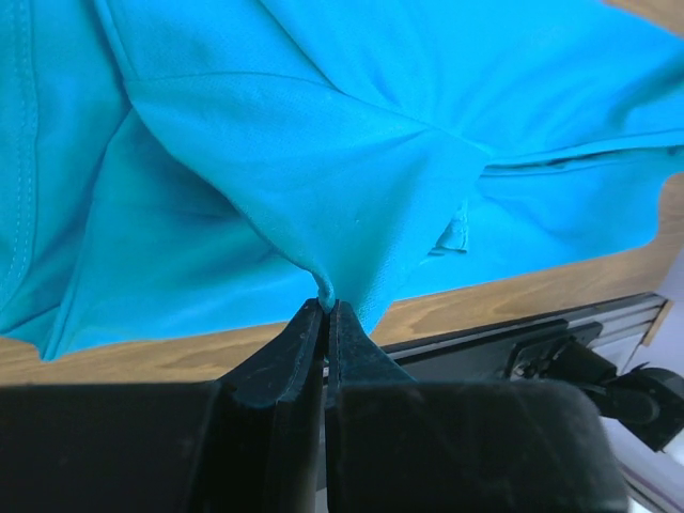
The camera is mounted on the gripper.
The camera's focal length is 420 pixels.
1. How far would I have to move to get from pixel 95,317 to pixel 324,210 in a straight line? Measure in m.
0.114 metres.
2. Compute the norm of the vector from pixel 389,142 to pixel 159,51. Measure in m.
0.116 metres.
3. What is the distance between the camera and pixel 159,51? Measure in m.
0.157 metres.
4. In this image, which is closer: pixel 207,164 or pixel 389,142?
Pixel 207,164.
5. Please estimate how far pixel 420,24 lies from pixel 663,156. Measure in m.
0.354 metres.
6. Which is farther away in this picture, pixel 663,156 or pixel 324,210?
Pixel 663,156.
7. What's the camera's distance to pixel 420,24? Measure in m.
0.215 metres.
